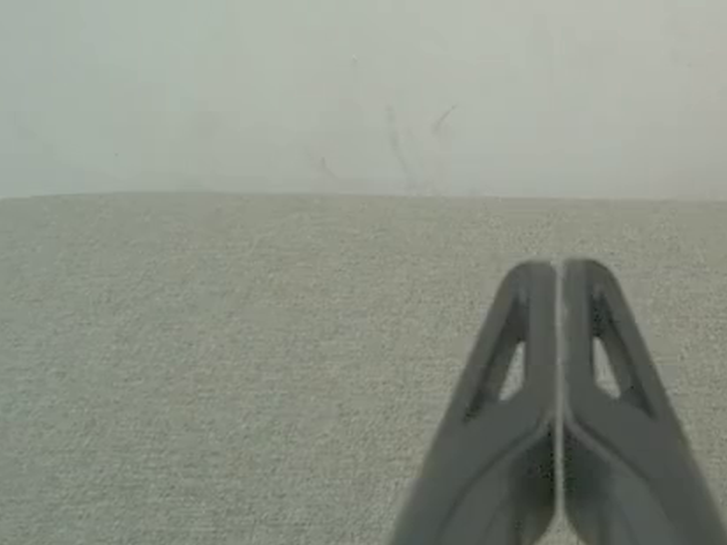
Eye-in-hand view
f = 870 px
For the surface at (246, 288) versus the surface at (260, 20), the deeper object is the surface at (260, 20).
Ranking the surface at (240, 350) and the surface at (632, 50) by depth, the farther comes out as the surface at (632, 50).
Relative to the camera, the surface at (104, 184) sits at a depth of 75 cm.
